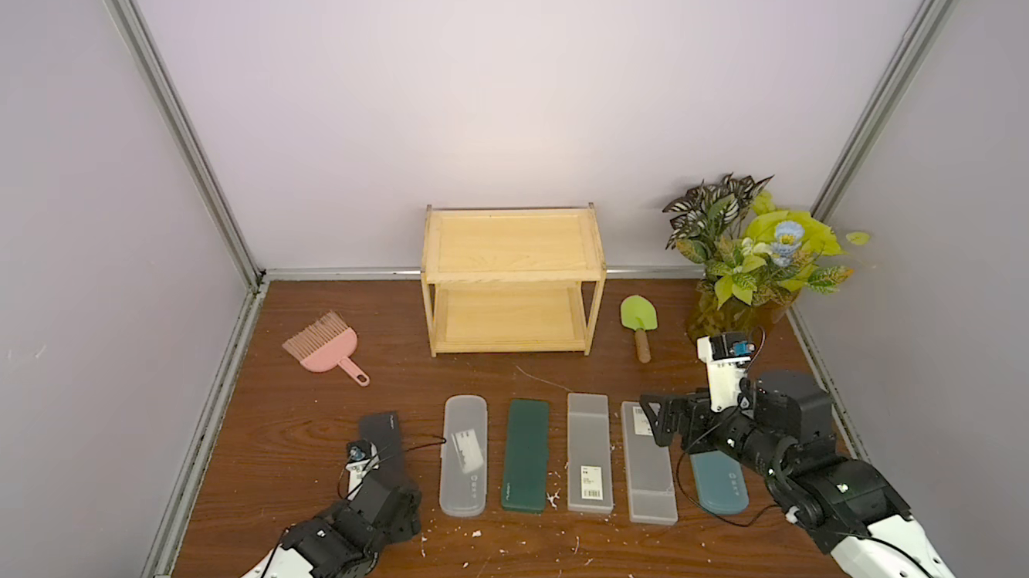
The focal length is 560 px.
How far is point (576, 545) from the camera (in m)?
0.859
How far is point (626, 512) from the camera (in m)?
0.888
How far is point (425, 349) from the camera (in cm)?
108.0
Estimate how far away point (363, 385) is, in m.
1.058
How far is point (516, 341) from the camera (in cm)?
109.3
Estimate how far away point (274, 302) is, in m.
1.203
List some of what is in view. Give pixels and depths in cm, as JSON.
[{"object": "frosted pencil case with barcode", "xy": [588, 414], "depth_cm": 98.8}, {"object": "dark green pencil case", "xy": [525, 481], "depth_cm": 90.4}, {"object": "green trowel with wooden handle", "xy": [638, 314], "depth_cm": 115.7}]
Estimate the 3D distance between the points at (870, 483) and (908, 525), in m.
0.043
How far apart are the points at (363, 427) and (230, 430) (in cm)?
25.0
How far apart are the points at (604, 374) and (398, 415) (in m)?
0.398
